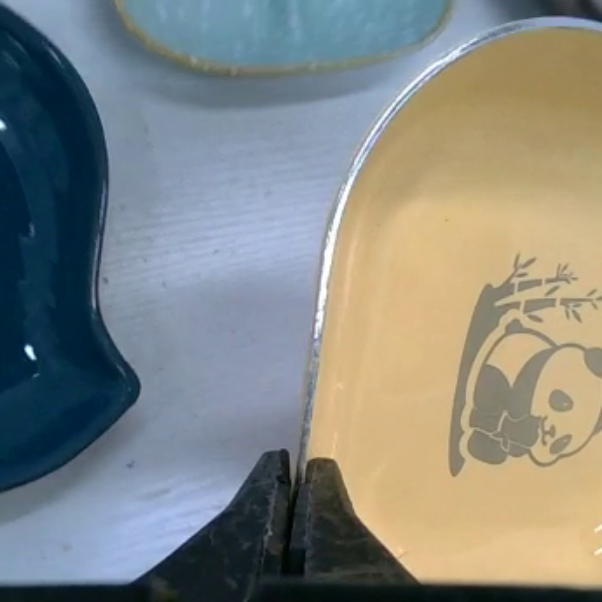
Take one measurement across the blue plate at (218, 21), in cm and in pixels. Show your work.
Actual size ≈ 13.0 cm
Edge pixels: (126, 22), (444, 22)
Size in the image = 444 - 126 = 318 px
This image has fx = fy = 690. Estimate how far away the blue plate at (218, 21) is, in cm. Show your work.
Distance from the camera = focal length · actual size / size in the image = 690 · 13.0 / 318 = 28.2 cm
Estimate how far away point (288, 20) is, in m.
0.275
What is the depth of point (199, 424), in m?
0.277
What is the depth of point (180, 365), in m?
0.274
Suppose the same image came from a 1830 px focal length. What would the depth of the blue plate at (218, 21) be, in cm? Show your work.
Distance from the camera = focal length · actual size / size in the image = 1830 · 13.0 / 318 = 74.8 cm
